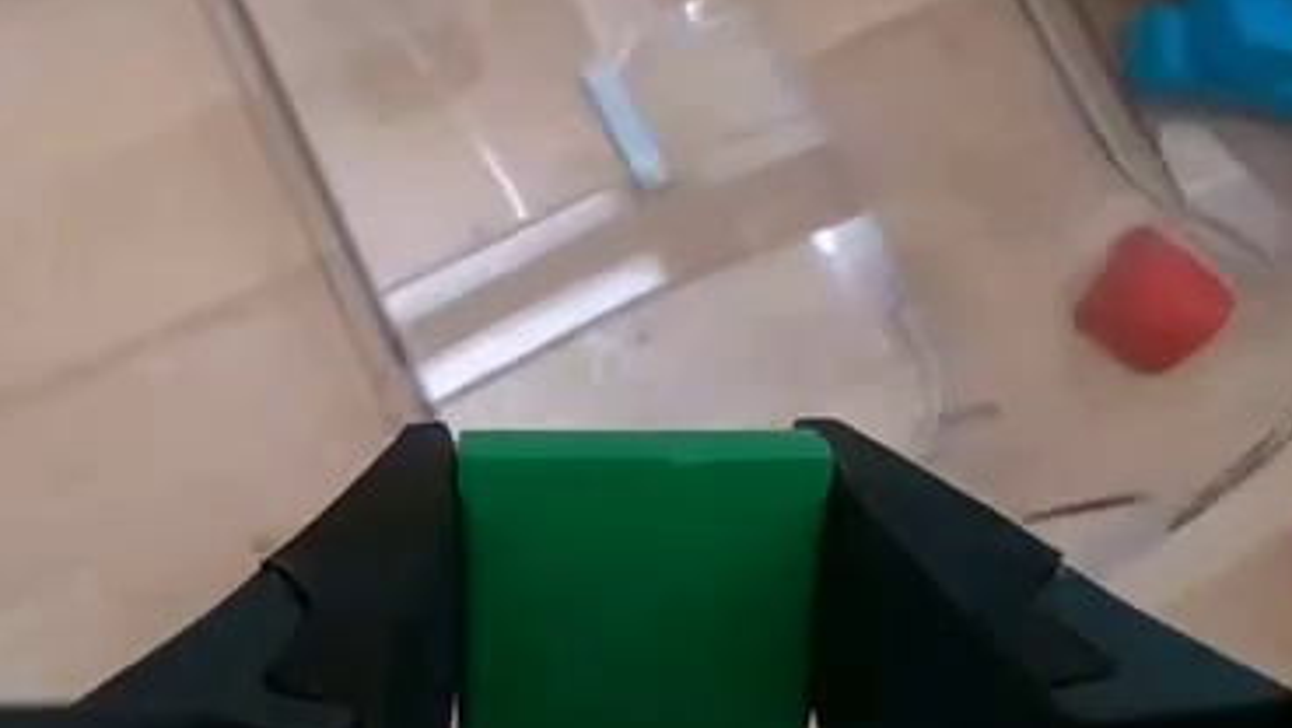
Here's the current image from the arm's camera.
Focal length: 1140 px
how far away is the small red block at 1157,306 from the green block at 642,530 -> approximately 30 cm
Which is further off, the small red block at 1157,306 or the green block at 642,530? -> the small red block
Give me the width of the small red block at 1157,306, please. -> approximately 4 cm
